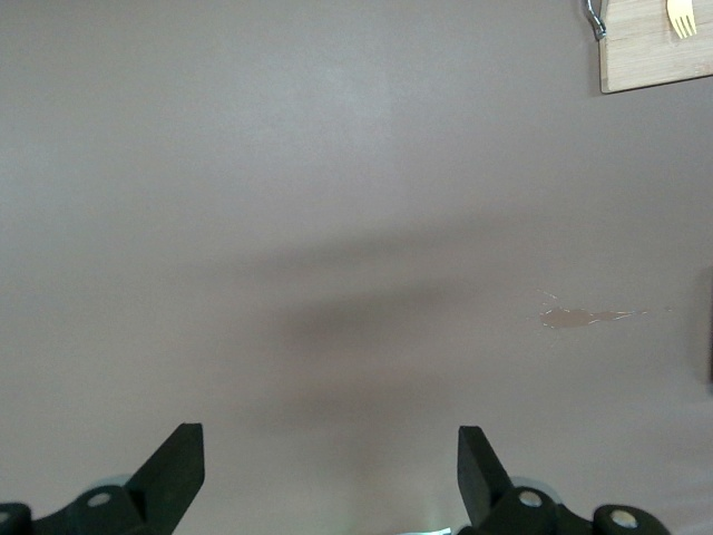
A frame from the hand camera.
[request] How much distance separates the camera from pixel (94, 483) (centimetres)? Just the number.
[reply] 63.3
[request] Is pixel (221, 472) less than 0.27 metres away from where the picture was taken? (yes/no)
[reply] no
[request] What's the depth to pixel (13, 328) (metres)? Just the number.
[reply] 0.570
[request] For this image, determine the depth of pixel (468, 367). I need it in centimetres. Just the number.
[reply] 59.6
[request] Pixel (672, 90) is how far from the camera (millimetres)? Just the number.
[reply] 508
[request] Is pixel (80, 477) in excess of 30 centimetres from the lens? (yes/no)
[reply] yes
